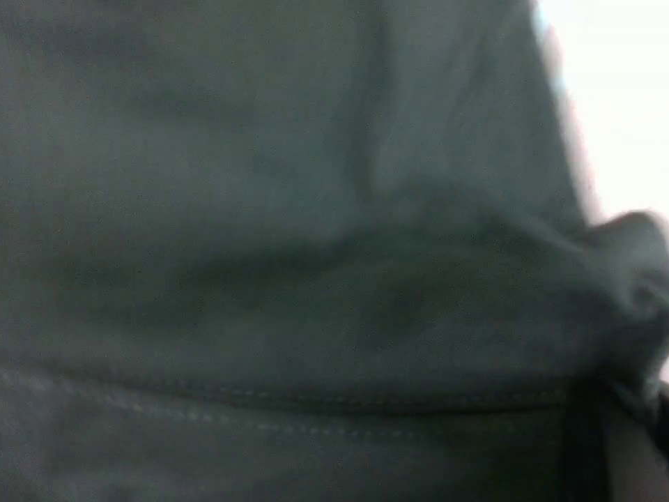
In this picture, how far from the camera is the point at (603, 80)?
Answer:
4.9 in.
Between the point at (610, 90) and the point at (601, 67), what's the distance?
Answer:
0.2 in.
How far does the point at (603, 80) sit from the point at (646, 233)?
Answer:
1.3 in.
How far is the point at (563, 49) from where the picture was taken?
Answer:
5.0 in.
Distance, the point at (643, 142) to the point at (563, 49)?
Answer:
1.0 in.
What's the camera's distance to the point at (598, 92)?
Answer:
4.9 in.
Depth of the point at (643, 142) from the viewer?
Answer:
4.9 in.
Tell me how far into the scene the point at (610, 90) sits, measured from the camera.
Answer:
4.9 in.
